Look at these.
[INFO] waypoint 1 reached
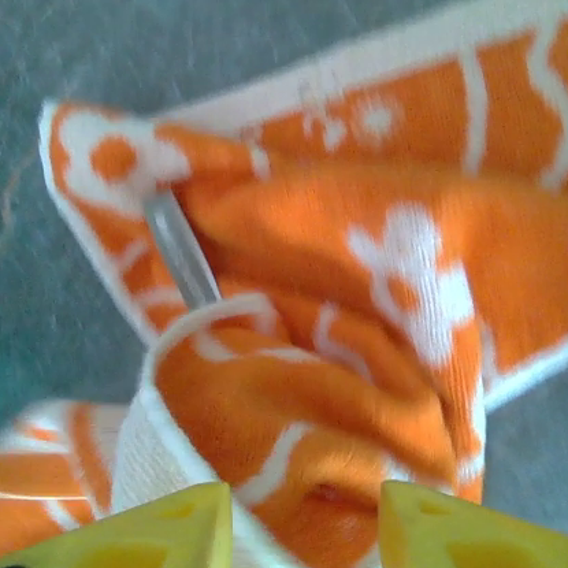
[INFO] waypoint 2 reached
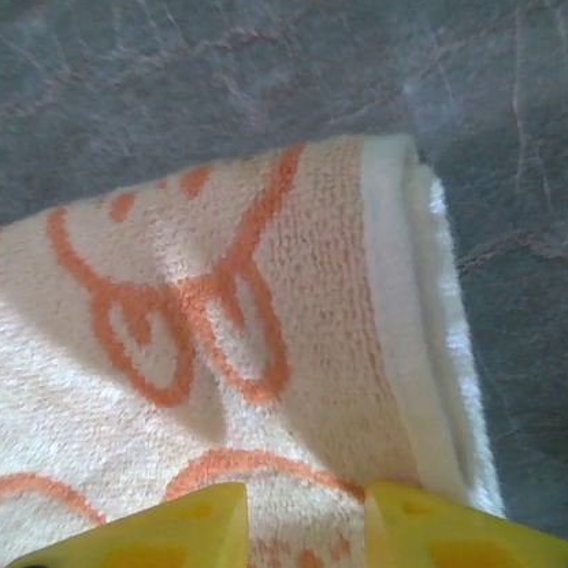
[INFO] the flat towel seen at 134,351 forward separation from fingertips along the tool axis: 25 millimetres
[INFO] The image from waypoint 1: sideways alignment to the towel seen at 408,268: 31 millimetres right
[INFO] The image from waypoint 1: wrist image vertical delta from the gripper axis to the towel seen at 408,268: 11 millimetres up
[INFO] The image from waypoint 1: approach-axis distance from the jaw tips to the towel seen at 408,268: 82 millimetres
